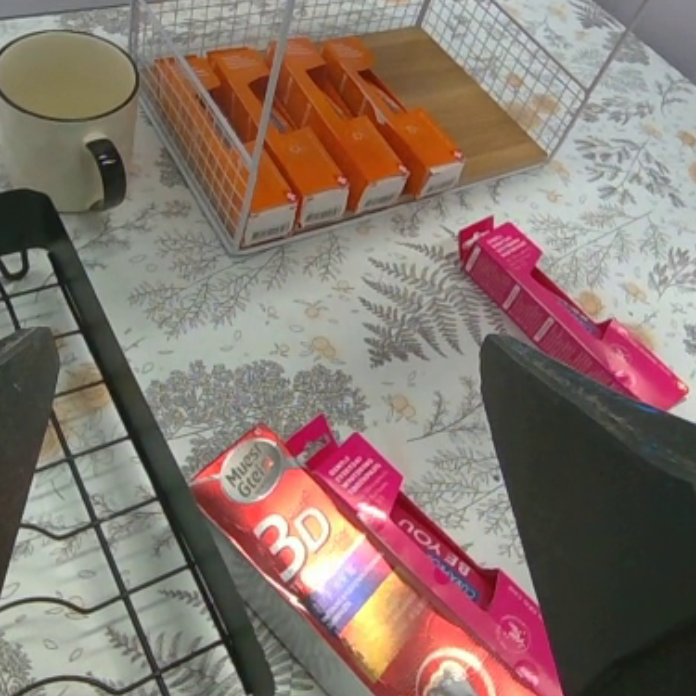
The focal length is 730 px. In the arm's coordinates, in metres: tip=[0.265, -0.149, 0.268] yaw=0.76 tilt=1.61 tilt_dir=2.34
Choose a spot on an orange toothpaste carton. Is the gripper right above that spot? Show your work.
Orange toothpaste carton: pixel (314, 175)
Where the gripper would land: (159, 656)
Gap right in the picture ≈ 0.066 m
Gap up in the picture ≈ 0.279 m
Picture right, in the arm's axes = (cos(yaw), sin(yaw)) = (cos(0.76), sin(0.76)) = (0.725, 0.689)
Picture up, in the arm's axes = (-sin(yaw), cos(yaw)) = (-0.689, 0.725)
Move = gap right * picture right + gap up * picture up = 0.066 * (0.725, 0.689) + 0.279 * (-0.689, 0.725) = (-0.144, 0.248) m
Goal = tip + move = (0.265, -0.149) + (-0.144, 0.248) = (0.121, 0.099) m
Length of the move = sqrt((-0.144)^2 + 0.248^2) = 0.287 m
Lined up (within 0.02 m)? 0.287 >= 0.02, so no
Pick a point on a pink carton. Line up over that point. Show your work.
Pink carton: pixel (500, 258)
Where the gripper would land: (159, 656)
Gap right in the picture ≈ 0.198 m
Gap up in the picture ≈ 0.243 m
Picture right, in the arm's axes = (cos(yaw), sin(yaw)) = (cos(0.76), sin(0.76)) = (0.725, 0.689)
Picture up, in the arm's axes = (-sin(yaw), cos(yaw)) = (-0.689, 0.725)
Move = gap right * picture right + gap up * picture up = 0.198 * (0.725, 0.689) + 0.243 * (-0.689, 0.725) = (-0.024, 0.313) m
Goal = tip + move = (0.265, -0.149) + (-0.024, 0.313) = (0.241, 0.164) m
Length of the move = sqrt((-0.024)^2 + 0.313^2) = 0.314 m
Lined up before the move (within 0.02 m)? 0.314 >= 0.02, so no
